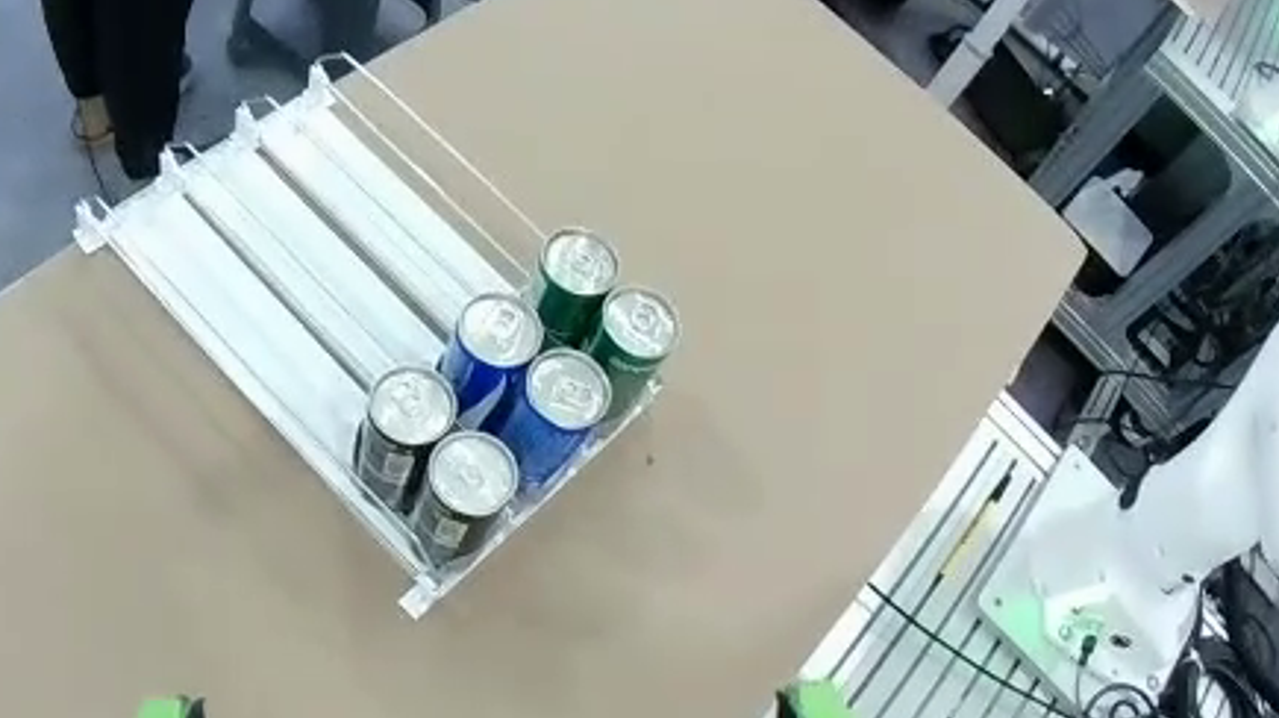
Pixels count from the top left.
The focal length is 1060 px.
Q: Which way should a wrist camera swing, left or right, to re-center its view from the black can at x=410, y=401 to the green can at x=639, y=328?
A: right
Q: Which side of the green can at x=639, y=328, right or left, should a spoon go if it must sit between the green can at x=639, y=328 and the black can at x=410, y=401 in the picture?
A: left
